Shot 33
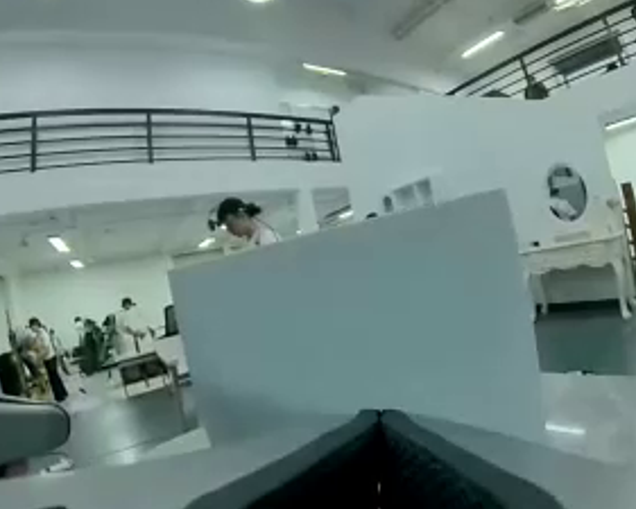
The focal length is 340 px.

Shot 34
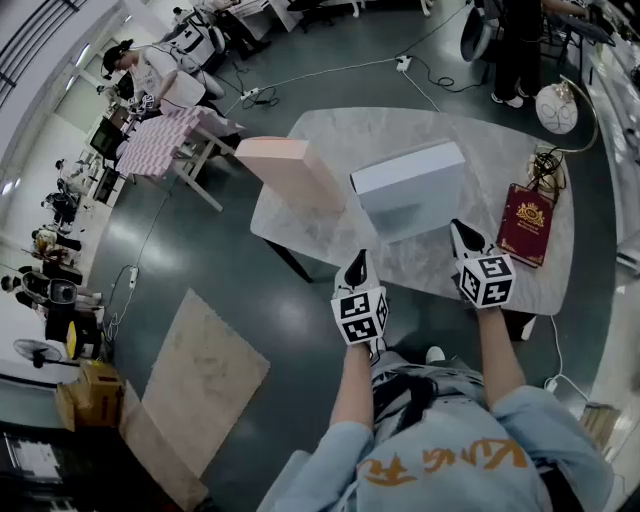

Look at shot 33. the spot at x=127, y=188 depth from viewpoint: 4.13 m
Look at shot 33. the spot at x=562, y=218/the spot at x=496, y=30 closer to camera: the spot at x=562, y=218
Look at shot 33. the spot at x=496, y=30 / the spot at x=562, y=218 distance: 6.24 m
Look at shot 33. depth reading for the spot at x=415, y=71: 7.31 m
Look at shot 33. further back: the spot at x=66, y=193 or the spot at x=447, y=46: the spot at x=447, y=46
